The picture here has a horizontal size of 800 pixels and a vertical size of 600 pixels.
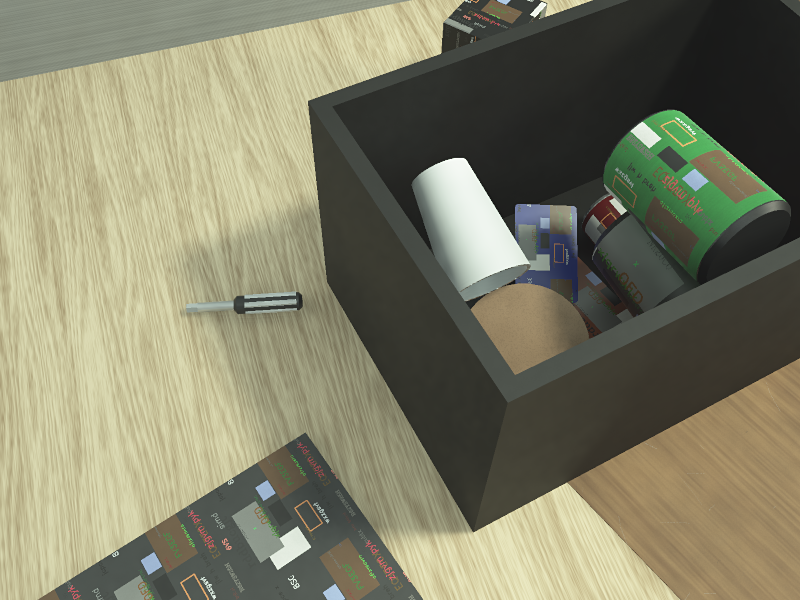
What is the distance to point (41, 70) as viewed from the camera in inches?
35.68

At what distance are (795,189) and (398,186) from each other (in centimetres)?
33.5

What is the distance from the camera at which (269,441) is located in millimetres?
678

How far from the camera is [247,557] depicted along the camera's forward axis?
617mm

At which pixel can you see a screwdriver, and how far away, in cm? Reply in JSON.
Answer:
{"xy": [253, 303], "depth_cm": 73.1}

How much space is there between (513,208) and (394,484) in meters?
0.292

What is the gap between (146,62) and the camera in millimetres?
922

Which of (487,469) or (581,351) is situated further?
(487,469)

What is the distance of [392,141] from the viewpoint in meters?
0.636

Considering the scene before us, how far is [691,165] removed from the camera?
54.6cm

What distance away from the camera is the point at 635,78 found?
729 mm

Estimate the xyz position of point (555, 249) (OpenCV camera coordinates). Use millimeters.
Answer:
(134, -44, 726)

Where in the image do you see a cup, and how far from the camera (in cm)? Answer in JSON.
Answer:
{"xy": [467, 230], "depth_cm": 61.0}

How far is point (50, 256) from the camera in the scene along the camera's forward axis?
776mm

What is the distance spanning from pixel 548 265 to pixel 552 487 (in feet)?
0.621

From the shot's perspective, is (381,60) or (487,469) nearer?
(487,469)

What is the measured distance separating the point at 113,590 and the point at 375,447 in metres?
0.219

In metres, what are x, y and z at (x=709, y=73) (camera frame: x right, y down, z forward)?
(0.274, -0.201, 0.746)

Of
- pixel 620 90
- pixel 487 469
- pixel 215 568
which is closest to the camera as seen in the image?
pixel 487 469
